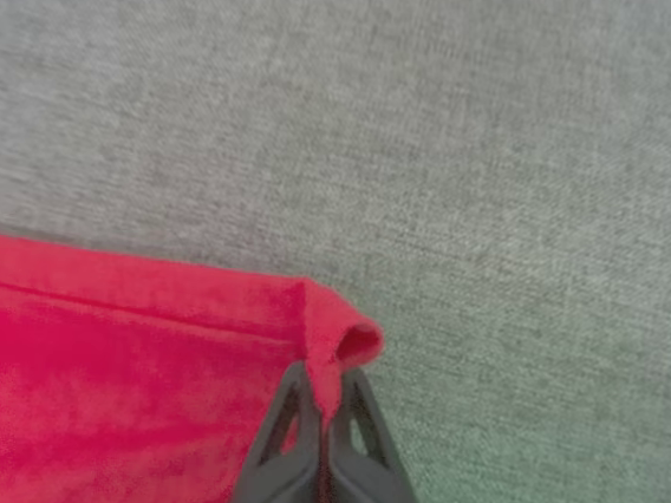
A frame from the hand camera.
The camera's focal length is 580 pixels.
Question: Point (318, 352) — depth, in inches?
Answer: 3.8

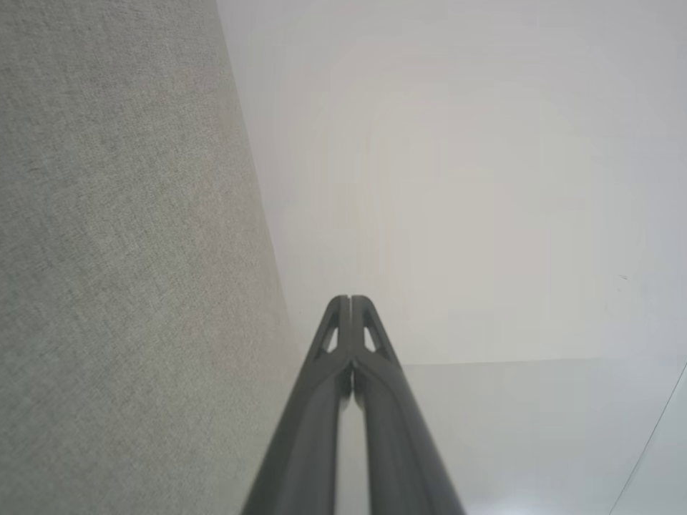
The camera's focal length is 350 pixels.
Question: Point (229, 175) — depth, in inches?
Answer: 12.4

